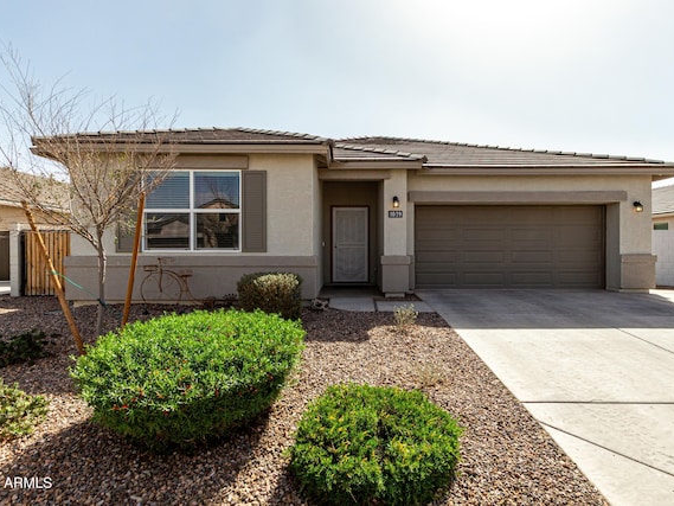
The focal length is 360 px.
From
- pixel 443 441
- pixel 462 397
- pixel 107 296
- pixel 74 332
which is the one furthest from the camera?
pixel 107 296

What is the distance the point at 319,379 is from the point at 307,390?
10.8 inches

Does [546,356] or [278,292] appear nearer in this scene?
[546,356]

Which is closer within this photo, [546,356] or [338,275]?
[546,356]

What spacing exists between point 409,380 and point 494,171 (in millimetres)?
7362

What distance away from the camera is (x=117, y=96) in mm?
5136

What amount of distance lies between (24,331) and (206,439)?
4964 millimetres

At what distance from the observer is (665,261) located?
1181 centimetres

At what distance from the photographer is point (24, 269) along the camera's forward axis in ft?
29.9

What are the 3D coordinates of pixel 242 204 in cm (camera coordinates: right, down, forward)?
(-194, -100, 737)

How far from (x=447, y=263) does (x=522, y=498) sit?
27.2ft

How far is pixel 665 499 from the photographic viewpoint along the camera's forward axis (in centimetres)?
208

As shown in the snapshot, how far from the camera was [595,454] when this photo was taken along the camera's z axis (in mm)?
2504

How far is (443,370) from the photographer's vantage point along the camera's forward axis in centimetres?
390

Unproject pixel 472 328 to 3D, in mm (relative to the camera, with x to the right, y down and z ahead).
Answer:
(2233, 1250, 5815)

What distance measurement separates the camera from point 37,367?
163 inches

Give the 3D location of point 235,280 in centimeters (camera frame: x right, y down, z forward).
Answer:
(-210, 56, 741)

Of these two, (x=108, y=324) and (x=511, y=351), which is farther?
(x=108, y=324)

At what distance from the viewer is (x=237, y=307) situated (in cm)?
690

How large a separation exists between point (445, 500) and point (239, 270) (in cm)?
605

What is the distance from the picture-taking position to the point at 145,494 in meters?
2.16

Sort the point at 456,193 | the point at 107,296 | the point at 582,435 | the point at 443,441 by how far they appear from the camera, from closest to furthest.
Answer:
the point at 443,441
the point at 582,435
the point at 107,296
the point at 456,193

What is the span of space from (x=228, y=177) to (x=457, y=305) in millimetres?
5608
